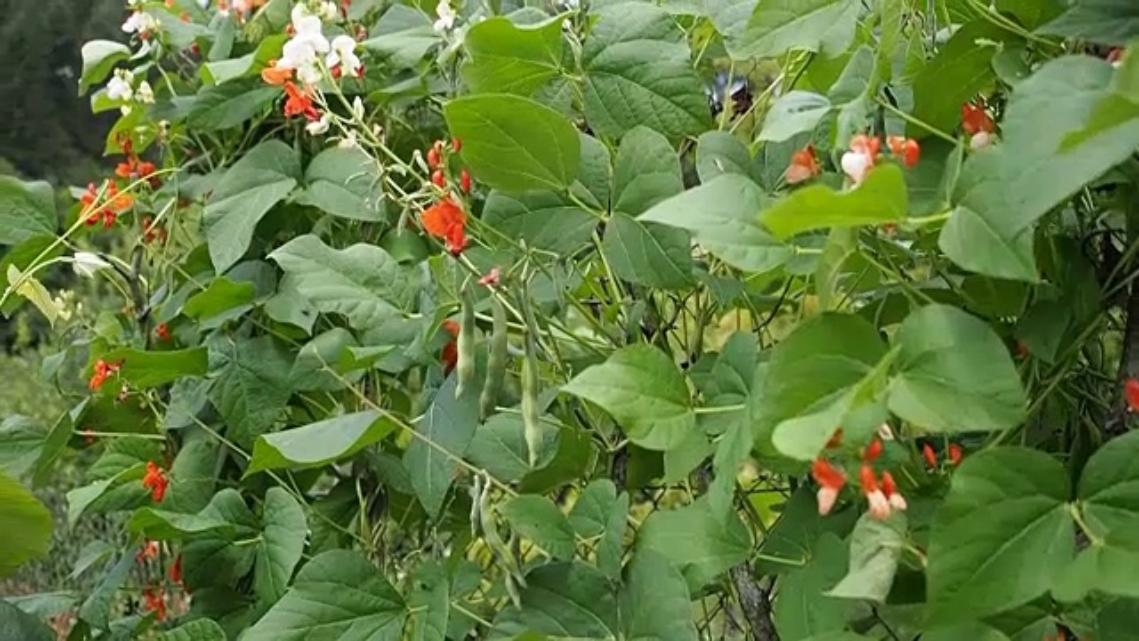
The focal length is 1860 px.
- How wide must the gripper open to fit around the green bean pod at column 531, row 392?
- 13mm.
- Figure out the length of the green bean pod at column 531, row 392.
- 118mm.
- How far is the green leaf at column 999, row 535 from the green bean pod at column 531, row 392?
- 410mm.
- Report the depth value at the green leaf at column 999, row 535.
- 1022mm.
